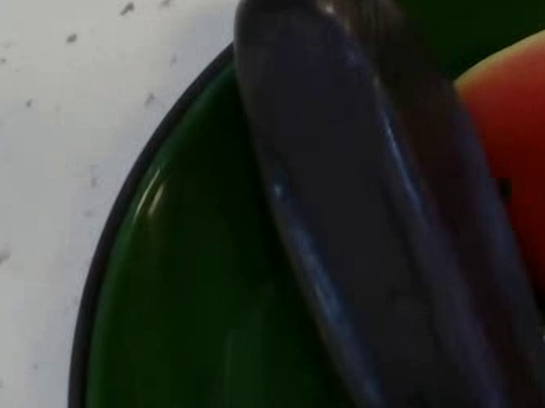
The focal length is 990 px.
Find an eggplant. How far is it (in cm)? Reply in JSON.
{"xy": [382, 190], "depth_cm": 20.1}
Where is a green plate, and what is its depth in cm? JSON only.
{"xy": [200, 379], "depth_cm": 23.6}
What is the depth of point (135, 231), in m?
0.23
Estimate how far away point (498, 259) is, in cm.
20.9
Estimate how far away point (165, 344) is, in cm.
23.2
